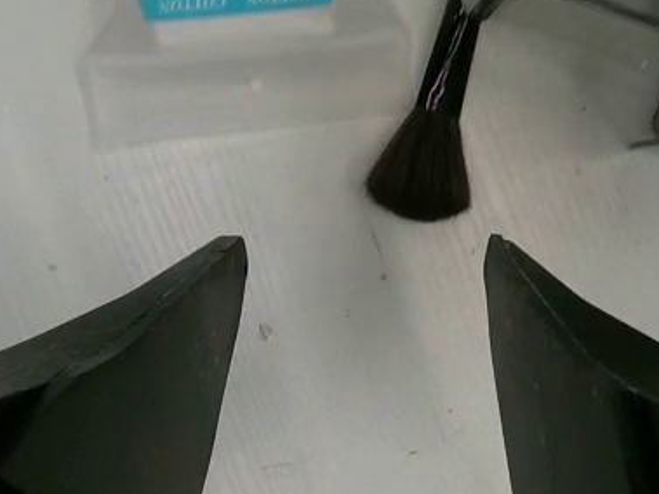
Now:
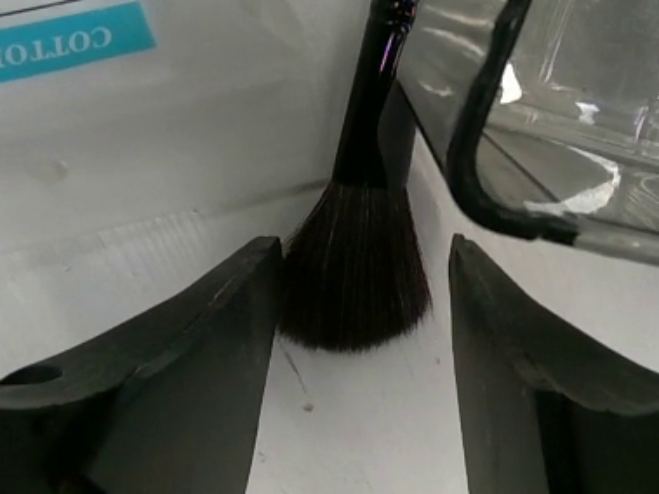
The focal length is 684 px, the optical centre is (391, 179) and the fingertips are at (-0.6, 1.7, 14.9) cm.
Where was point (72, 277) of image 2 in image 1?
[246, 166]
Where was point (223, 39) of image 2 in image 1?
[362, 13]
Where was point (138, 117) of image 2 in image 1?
[307, 58]
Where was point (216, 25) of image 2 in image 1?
[360, 3]
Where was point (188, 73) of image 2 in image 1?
[342, 29]
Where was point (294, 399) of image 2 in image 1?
[374, 269]
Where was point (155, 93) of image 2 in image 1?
[323, 39]
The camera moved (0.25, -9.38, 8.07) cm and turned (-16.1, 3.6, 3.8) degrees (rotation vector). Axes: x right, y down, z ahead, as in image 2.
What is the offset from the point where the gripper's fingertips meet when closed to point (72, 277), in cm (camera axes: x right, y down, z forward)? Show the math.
Same point in image 1: (246, 166)
Lens distortion: small
With the camera's turn undone = (246, 166) rotated by (16.1, -3.6, -3.8) degrees = (185, -22)
Parallax in y = -22 - 277 = -299 px
Pixels from centre = -22 - 179 = -201 px
Depth = (focal length * move down - pixels from centre * move ahead) / parallax = (684 * (-9.38) - (-201) * 8.07) / (-299) = (-6415.92 - (-1622.07)) / (-299) = -4793.85 / (-299) = 16.0 cm
Right of the camera = (x - centre x) * depth / focal length = (72 - 391) * 16.0 / 684 = -7.5 cm
Down from the camera = (y - centre y) * depth / focal length = (277 - 179) * 16.0 / 684 = 2.3 cm
From the fingertips = (right, down, depth) - fingertips = (-7.5, 2.3, 16.0) - (-0.6, 1.7, 14.9) = (-6.9, 0.6, 1.1) cm
Between the fingers? no
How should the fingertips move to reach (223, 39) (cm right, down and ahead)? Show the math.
Same point in image 1: (362, 13)
Lens distortion: small
With the camera's turn undone = (362, 13) rotated by (16.1, -3.6, -3.8) degrees = (293, -209)
Parallax in y = -209 - 39 = -248 px
Pixels from centre = -209 - 179 = -388 px
Depth = (focal length * move down - pixels from centre * move ahead) / parallax = (684 * (-9.38) - (-388) * 8.07) / (-248) = (-6415.92 - (-3131.16)) / (-248) = -3284.76 / (-248) = 13.2 cm
Right of the camera = (x - centre x) * depth / focal length = (223 - 391) * 13.2 / 684 = -3.2 cm
Down from the camera = (y - centre y) * depth / focal length = (39 - 179) * 13.2 / 684 = -2.7 cm
From the fingertips = (right, down, depth) - fingertips = (-3.2, -2.7, 13.2) - (-0.6, 1.7, 14.9) = (-2.6, -4.4, -1.7) cm
Between the fingers? no
